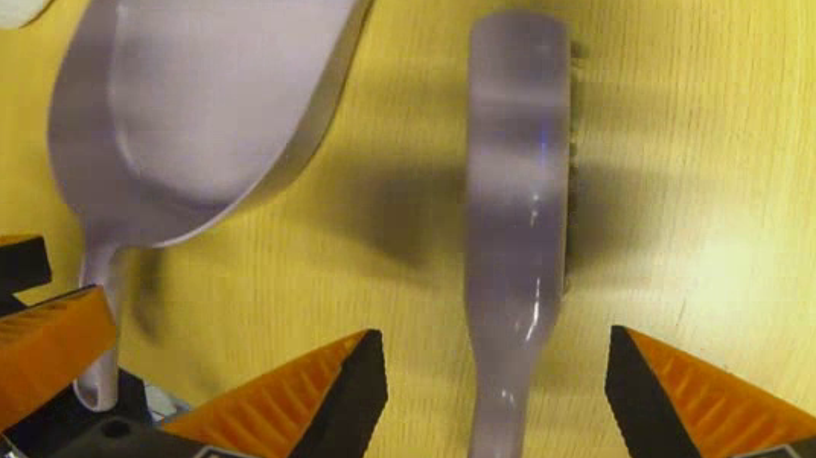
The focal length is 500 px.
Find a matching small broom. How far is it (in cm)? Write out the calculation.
Position in the image: (515, 174)
Opposite edges: (465, 292), (560, 295)
Span in pixels = sqrt((560 - 465)^2 + (295 - 292)^2) = 95 px
Actual span: about 3.2 cm
Depth = focal length * actual span / span in pixels = 500 * 3.2 / 95 = 16.8 cm
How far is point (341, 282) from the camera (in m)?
0.231
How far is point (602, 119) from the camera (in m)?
0.196
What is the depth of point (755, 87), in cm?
17.9
